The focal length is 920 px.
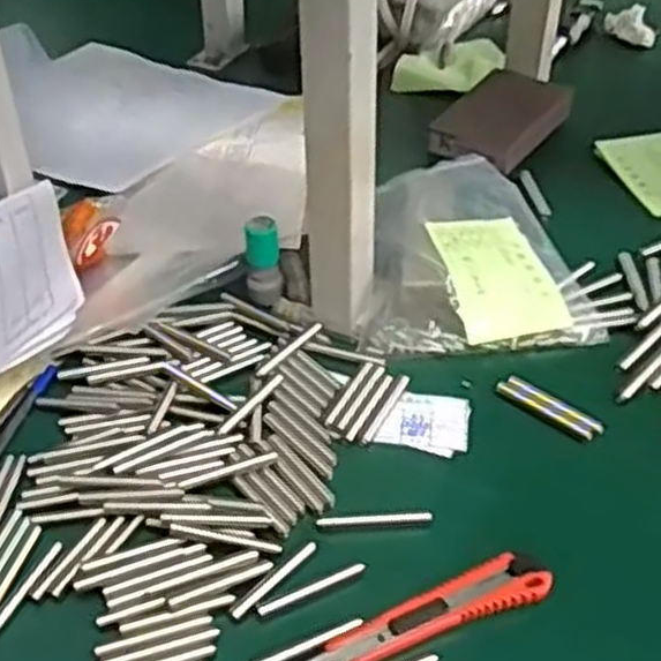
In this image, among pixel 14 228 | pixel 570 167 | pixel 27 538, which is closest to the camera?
pixel 27 538

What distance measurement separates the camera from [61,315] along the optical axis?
54.8cm

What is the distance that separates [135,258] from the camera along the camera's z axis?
682 millimetres

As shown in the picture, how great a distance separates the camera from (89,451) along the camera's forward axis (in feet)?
1.714

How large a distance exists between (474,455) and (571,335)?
0.117m

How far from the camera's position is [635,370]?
0.579 meters

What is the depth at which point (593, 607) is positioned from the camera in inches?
17.84

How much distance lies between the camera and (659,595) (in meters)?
0.462

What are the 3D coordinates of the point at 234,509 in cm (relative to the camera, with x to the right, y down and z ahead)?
(-5.2, 9.6, 49.1)

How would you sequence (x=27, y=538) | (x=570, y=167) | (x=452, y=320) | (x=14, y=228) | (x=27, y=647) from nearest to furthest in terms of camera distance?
1. (x=27, y=647)
2. (x=27, y=538)
3. (x=452, y=320)
4. (x=14, y=228)
5. (x=570, y=167)

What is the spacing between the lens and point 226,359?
583 mm

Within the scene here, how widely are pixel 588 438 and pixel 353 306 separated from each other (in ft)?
0.523

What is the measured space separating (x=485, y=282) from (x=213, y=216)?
21.7 cm

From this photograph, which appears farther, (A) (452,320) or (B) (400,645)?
(A) (452,320)

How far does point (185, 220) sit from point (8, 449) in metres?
0.250

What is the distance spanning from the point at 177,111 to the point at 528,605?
628mm

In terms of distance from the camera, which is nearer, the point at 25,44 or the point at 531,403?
the point at 531,403

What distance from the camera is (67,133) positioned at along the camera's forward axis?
839mm

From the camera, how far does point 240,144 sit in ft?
2.553

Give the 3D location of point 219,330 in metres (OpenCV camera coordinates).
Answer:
(-0.074, 0.000, 0.602)

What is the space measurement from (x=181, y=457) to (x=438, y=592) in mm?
159

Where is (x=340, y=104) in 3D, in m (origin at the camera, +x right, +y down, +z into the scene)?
(0.004, -0.121, 0.506)
